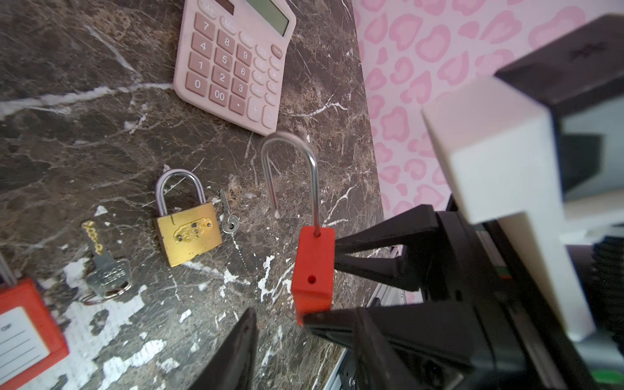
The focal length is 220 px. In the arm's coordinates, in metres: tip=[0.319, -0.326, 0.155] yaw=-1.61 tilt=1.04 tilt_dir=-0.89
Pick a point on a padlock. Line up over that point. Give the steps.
Padlock: at (189, 234)
Going straight down, the gripper lands at: (162, 277)
Error right in the picture ≈ 0.012 m
Error up in the picture ≈ 0.032 m
Picture right, in the arm's axes = (cos(yaw), sin(yaw)) = (cos(-1.61), sin(-1.61)) = (-0.039, -0.999)
Picture up, in the arm's axes = (-sin(yaw), cos(yaw)) = (0.999, -0.039)
Move = error right × picture right + error up × picture up = 0.012 × (-0.039, -0.999) + 0.032 × (0.999, -0.039) = (0.032, -0.013) m
New position = tip + move = (0.319, -0.326) + (0.032, -0.013) = (0.351, -0.339) m
Distance to move = √(0.032² + (-0.013)²) = 0.035 m
Lined up before the move (within 0.02 m)? 0.035 ≥ 0.02, so no
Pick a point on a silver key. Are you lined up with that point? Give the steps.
Silver key: at (230, 224)
Going straight down, the gripper lands at: (162, 277)
Error right in the picture ≈ 0.060 m
Error up in the picture ≈ 0.041 m
Picture right, in the arm's axes = (cos(yaw), sin(yaw)) = (cos(-1.61), sin(-1.61)) = (-0.039, -0.999)
Picture up, in the arm's axes = (-sin(yaw), cos(yaw)) = (0.999, -0.039)
Move = error right × picture right + error up × picture up = 0.060 × (-0.039, -0.999) + 0.041 × (0.999, -0.039) = (0.039, -0.062) m
New position = tip + move = (0.319, -0.326) + (0.039, -0.062) = (0.358, -0.388) m
Distance to move = √(0.039² + (-0.062)²) = 0.073 m
Lined up (within 0.02 m)? 0.073 ≥ 0.02, so no
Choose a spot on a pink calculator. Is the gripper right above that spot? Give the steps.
Pink calculator: at (235, 34)
Going straight down, the gripper lands at: (162, 277)
Error right in the picture ≈ 0.038 m
Error up in the picture ≈ 0.222 m
Picture right, in the arm's axes = (cos(yaw), sin(yaw)) = (cos(-1.61), sin(-1.61)) = (-0.039, -0.999)
Picture up, in the arm's axes = (-sin(yaw), cos(yaw)) = (0.999, -0.039)
Move = error right × picture right + error up × picture up = 0.038 × (-0.039, -0.999) + 0.222 × (0.999, -0.039) = (0.220, -0.047) m
New position = tip + move = (0.319, -0.326) + (0.220, -0.047) = (0.539, -0.373) m
Distance to move = √(0.220² + (-0.047)²) = 0.225 m
Lined up (within 0.02 m)? 0.225 ≥ 0.02, so no
